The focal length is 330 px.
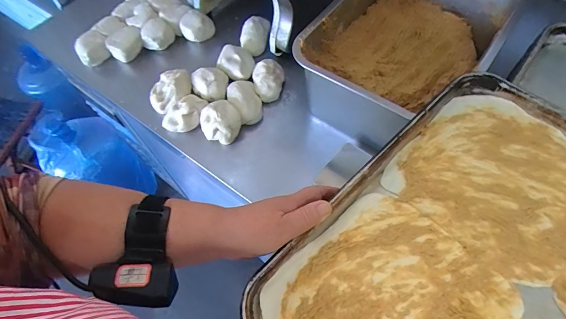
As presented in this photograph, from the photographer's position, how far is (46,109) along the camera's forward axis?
1361mm

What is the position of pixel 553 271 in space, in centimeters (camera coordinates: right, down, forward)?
(25.5, 10.6, 31.6)

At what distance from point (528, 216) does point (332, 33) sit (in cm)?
41.7

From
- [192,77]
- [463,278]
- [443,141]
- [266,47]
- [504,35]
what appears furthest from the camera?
[266,47]

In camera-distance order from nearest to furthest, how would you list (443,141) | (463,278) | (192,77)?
1. (463,278)
2. (443,141)
3. (192,77)

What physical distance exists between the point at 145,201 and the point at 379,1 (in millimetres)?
598

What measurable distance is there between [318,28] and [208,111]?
0.238 meters

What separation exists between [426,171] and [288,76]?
42.6 cm

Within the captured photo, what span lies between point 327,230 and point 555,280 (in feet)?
0.704

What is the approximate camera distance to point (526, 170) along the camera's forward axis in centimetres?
36.8

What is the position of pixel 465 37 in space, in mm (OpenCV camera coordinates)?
(346, -230, 632)

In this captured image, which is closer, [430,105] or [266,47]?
[430,105]

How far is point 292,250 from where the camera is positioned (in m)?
0.330

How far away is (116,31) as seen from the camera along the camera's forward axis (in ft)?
2.424

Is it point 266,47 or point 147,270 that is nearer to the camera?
point 147,270

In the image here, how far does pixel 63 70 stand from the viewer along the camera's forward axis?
2.662ft

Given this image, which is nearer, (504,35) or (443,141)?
(443,141)

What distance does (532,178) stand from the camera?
0.364 metres

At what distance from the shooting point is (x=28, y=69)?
52.92 inches

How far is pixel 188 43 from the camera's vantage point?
0.764 meters

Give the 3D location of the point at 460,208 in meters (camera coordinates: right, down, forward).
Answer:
(0.184, 0.051, 0.348)

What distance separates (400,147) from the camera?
0.390 meters

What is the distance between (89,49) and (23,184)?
20.89 inches
